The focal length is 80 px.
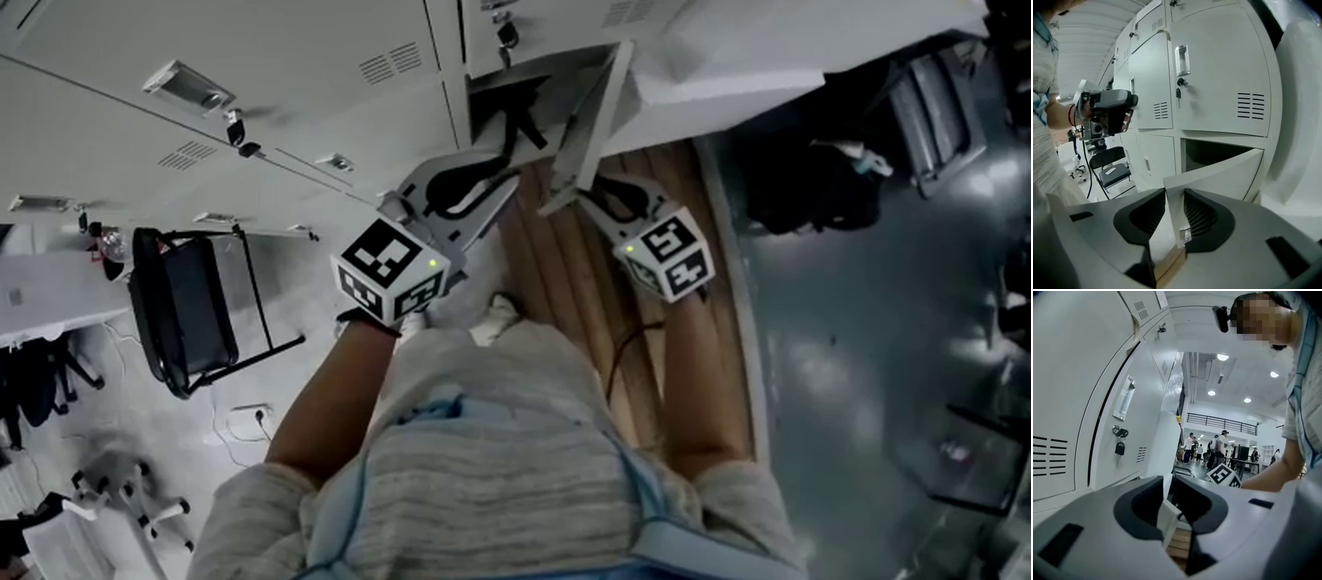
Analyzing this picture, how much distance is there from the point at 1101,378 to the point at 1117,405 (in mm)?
66

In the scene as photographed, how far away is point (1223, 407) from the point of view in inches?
209.62

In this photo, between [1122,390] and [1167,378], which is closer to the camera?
[1122,390]

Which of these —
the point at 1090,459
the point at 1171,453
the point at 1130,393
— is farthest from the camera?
the point at 1171,453

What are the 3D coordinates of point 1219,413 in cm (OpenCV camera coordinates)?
(273.8, -145.2, 529.1)

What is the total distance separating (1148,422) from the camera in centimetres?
33.3

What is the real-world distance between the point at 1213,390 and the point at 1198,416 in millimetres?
1828

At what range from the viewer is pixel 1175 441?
77.8 centimetres

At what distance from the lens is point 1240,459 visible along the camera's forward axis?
2.424 metres

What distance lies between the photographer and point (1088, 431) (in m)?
0.111

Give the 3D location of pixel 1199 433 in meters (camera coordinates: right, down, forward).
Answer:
(1.362, -0.124, 5.292)

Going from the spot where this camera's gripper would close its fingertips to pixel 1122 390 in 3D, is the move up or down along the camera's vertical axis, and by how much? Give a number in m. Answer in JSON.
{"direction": "up", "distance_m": 0.154}

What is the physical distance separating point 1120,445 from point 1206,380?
5230mm

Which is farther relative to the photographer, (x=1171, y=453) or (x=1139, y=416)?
(x=1171, y=453)

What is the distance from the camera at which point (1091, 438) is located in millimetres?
117

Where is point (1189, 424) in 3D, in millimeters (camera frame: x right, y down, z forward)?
(770, -694, 5339)

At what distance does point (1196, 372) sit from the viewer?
3578 mm

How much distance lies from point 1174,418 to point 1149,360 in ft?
1.273

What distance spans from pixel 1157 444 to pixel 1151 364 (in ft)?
1.267

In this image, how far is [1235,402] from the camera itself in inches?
193.30

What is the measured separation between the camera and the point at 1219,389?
4.441 meters

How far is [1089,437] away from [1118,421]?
70mm

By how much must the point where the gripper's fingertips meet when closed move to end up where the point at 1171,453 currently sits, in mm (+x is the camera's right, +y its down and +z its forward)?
(-48, 100, 589)

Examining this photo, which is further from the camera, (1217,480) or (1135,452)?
(1135,452)

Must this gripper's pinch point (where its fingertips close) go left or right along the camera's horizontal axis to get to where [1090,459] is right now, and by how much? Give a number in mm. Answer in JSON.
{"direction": "left", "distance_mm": 168}

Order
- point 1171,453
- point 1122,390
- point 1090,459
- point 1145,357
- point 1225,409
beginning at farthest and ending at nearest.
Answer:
point 1225,409, point 1171,453, point 1145,357, point 1122,390, point 1090,459

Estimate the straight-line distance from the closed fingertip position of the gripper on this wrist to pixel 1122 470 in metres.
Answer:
0.184
